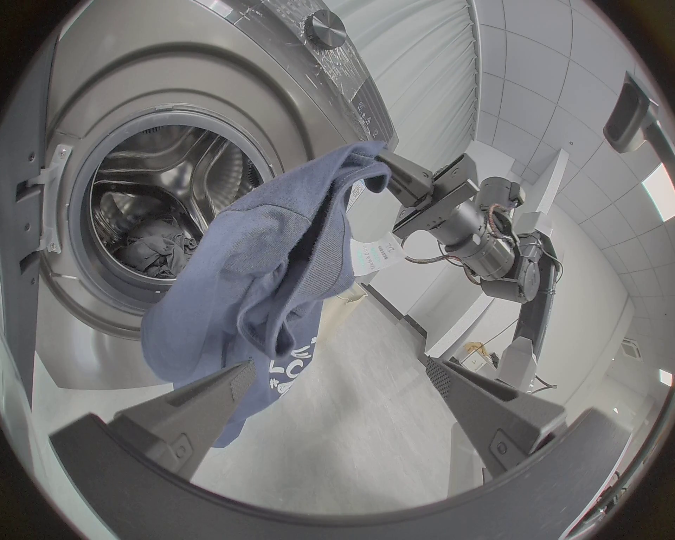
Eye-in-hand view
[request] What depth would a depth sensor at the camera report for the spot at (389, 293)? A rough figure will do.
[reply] About 101 in from the camera.
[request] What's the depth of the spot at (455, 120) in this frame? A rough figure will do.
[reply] Around 55 in.
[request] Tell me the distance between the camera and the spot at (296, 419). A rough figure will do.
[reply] I'd estimate 20 in.
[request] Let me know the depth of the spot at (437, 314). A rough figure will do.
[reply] 93 in from the camera.
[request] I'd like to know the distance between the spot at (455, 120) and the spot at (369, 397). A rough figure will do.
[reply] About 101 in apart.
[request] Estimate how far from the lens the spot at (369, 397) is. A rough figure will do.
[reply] That's 32 in.
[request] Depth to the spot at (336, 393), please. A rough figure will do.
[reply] Approximately 28 in.
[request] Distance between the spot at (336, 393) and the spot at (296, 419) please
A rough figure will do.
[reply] ~10 in
